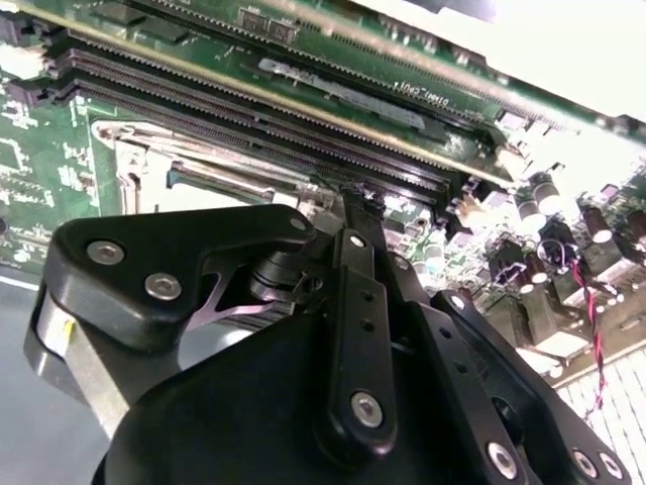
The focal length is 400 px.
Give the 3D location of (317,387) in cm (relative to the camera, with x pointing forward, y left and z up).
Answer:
(6.8, 0.1, -2.5)

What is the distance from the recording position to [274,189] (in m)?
0.15

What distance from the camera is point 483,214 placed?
5.29 inches

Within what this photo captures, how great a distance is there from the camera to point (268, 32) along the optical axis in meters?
0.12

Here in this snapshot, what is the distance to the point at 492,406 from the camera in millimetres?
75

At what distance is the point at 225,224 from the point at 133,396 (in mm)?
46

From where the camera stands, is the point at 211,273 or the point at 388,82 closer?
the point at 211,273

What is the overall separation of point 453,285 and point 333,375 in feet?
0.45

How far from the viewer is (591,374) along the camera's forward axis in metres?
0.16

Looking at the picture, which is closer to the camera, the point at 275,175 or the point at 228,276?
the point at 228,276

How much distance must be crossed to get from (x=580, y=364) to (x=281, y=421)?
158 millimetres

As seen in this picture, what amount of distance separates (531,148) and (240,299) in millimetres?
106

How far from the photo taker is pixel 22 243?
0.674 ft

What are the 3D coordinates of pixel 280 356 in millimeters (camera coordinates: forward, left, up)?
(74, 8, -21)

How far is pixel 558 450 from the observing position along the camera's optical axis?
3.04 inches

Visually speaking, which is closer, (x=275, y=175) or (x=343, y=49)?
(x=343, y=49)

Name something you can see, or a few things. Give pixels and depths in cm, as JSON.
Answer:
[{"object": "cover", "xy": [203, 163], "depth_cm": 14.9}]

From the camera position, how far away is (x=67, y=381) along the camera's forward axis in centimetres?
7.8
